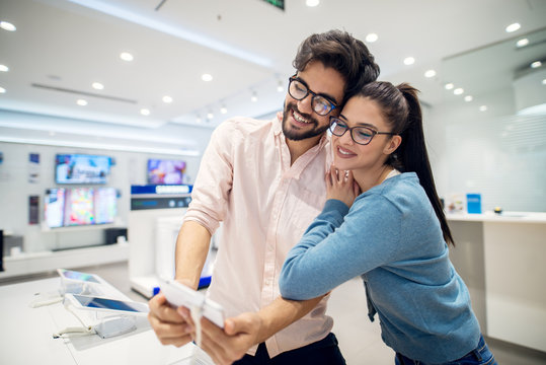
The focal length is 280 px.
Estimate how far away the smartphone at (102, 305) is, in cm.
125.8
